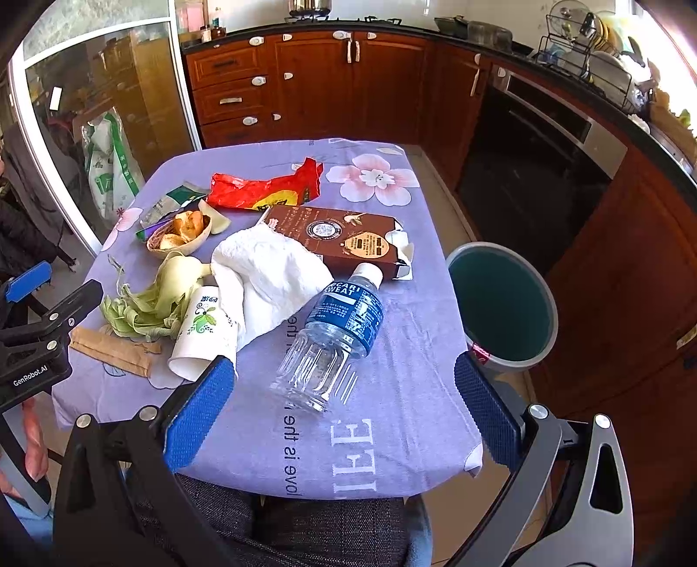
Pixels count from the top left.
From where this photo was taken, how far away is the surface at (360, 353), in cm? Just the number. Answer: 22
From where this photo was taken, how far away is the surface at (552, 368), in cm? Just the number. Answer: 54
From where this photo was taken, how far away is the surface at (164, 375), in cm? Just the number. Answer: 23
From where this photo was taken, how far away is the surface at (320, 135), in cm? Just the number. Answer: 131
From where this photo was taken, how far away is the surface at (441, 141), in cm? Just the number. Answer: 113
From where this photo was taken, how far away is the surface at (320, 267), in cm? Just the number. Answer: 28
